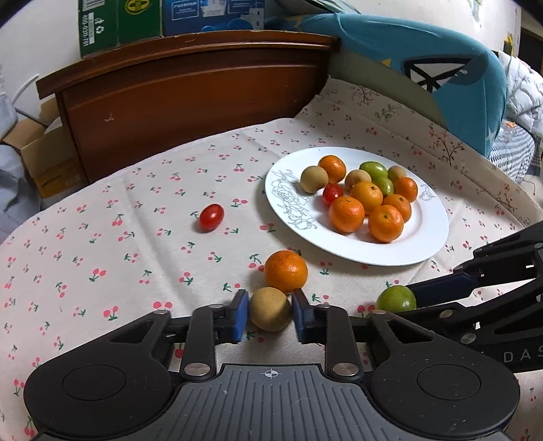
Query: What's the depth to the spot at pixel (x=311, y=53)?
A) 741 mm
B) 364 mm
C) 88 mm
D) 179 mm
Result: B) 364 mm
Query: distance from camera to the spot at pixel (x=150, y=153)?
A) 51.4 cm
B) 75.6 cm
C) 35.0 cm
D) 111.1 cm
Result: C) 35.0 cm
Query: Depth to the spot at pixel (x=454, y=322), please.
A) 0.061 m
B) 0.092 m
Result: B) 0.092 m
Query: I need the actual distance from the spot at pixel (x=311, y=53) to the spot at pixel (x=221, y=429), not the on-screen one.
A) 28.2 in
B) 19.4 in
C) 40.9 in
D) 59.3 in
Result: B) 19.4 in
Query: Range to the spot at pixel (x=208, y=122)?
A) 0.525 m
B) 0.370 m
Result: B) 0.370 m
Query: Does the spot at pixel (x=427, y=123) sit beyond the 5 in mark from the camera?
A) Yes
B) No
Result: A) Yes
